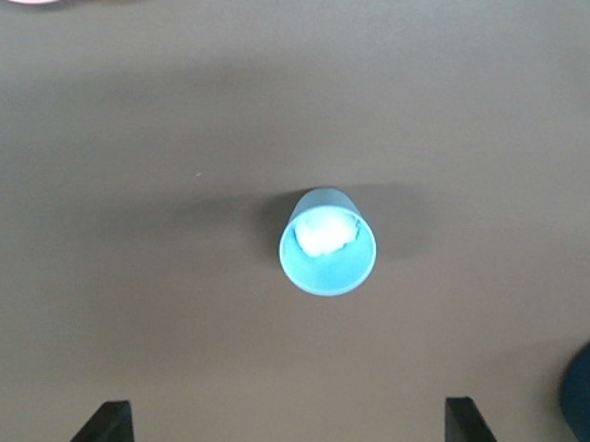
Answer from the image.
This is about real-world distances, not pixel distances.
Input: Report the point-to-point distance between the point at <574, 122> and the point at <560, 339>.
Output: Approx. 9.0 inches
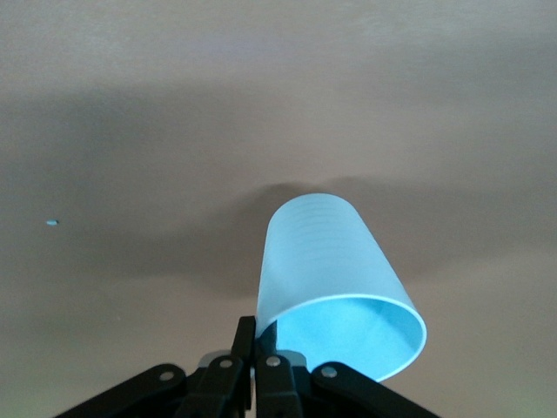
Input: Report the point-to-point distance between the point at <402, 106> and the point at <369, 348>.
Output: Approx. 5.7 inches
